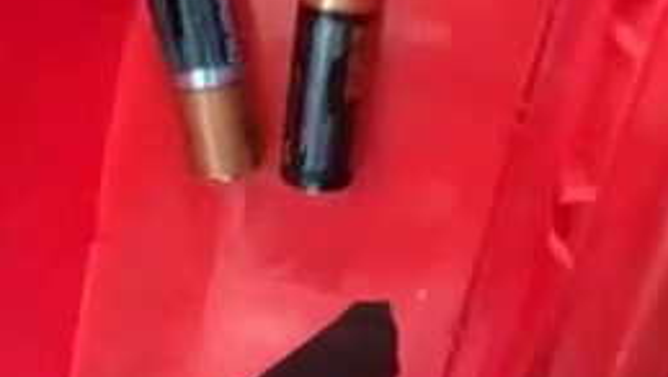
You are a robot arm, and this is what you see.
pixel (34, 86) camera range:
5 inches
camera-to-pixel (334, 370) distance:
3 inches
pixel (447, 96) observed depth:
6 inches
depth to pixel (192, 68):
6 inches
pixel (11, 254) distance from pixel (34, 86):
1 inch
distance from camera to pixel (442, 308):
6 inches
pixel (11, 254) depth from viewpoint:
6 inches
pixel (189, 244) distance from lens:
7 inches
